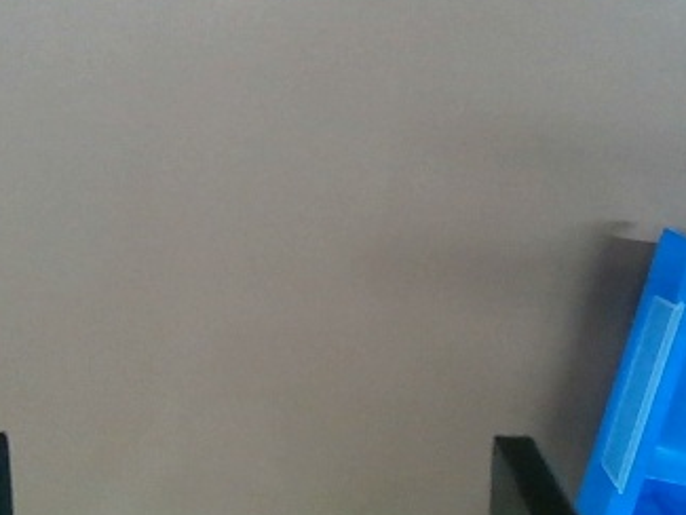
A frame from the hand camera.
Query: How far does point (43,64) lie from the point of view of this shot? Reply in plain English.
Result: That's 24.0 inches.
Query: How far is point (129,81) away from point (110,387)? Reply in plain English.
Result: Close to 10.2 inches.
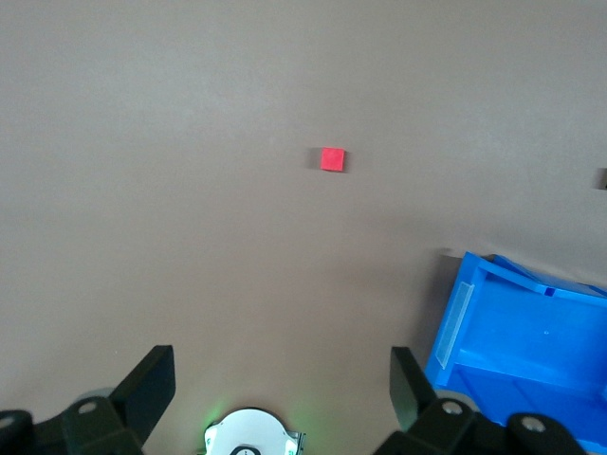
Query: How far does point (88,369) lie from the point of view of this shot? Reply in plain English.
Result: That's 28.4 inches.
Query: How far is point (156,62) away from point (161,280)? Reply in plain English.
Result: Close to 14.8 inches.
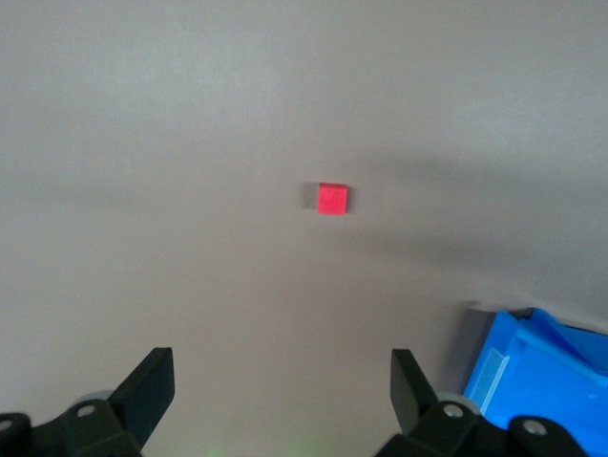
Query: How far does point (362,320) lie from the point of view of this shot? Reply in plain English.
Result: That's 21.3 inches.
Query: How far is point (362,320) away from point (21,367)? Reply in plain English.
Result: Close to 21.9 inches.
